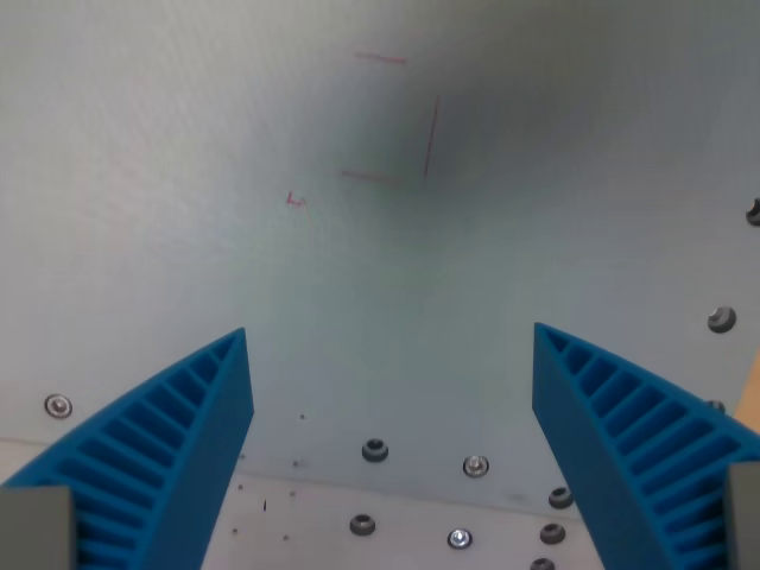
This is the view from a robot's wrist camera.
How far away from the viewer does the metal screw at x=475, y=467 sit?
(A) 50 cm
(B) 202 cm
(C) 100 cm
A
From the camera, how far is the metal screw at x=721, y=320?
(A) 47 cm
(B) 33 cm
A
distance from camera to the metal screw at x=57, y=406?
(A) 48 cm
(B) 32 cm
A
